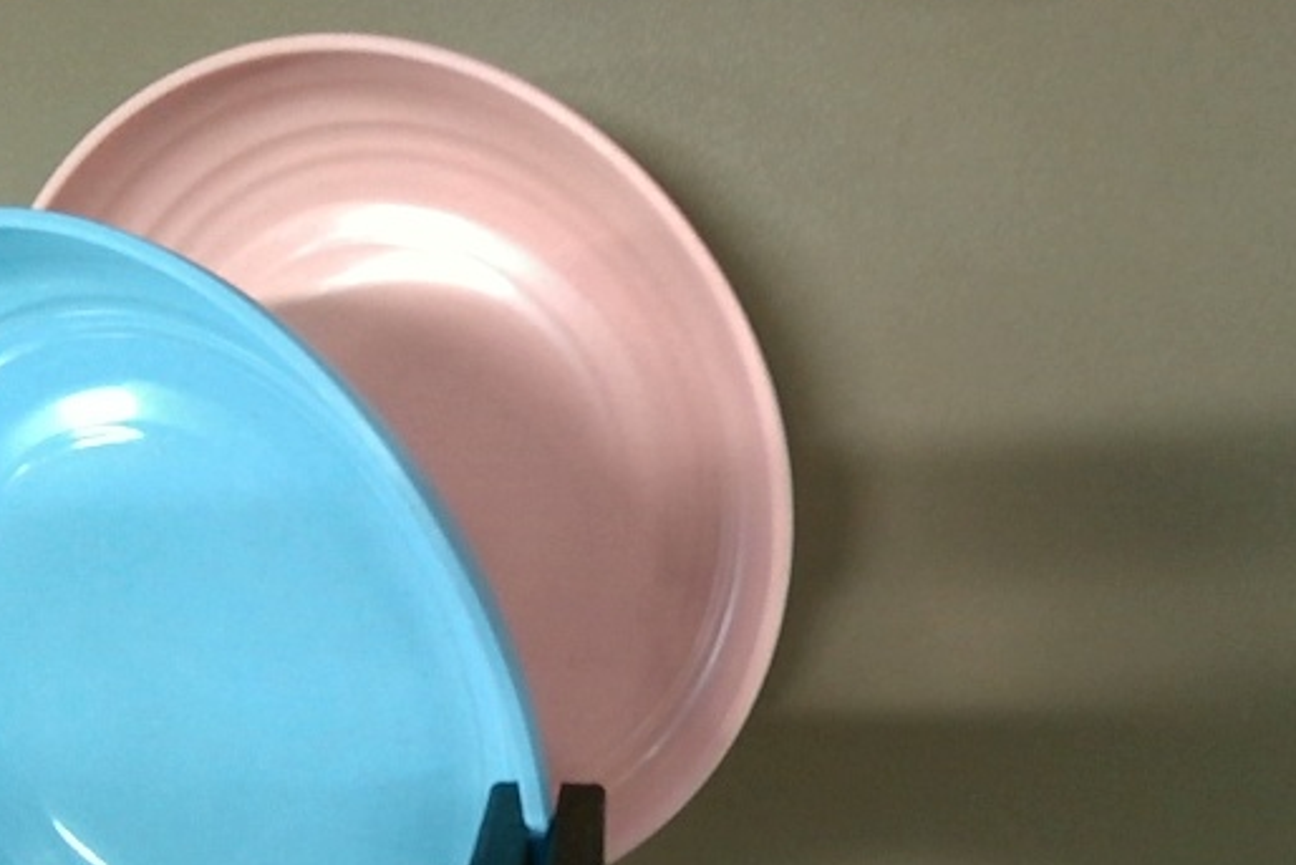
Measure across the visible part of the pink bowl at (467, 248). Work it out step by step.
Physical size ≈ 17.2 cm
Opposite edges: (222, 53), (766, 669)
Apparent size = √((766 - 222)² + (669 - 53)²) = 822 px
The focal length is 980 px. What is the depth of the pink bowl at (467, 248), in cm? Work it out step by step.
Depth = focal length · physical size / apparent size = 980 · 17.2 / 822 = 20.5 cm
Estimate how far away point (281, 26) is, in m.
0.24
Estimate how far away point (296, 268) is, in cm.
23.5
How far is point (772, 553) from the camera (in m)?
0.20
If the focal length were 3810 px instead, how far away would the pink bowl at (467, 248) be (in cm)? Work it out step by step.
Depth = focal length · physical size / apparent size = 3810 · 17.2 / 822 = 79.7 cm
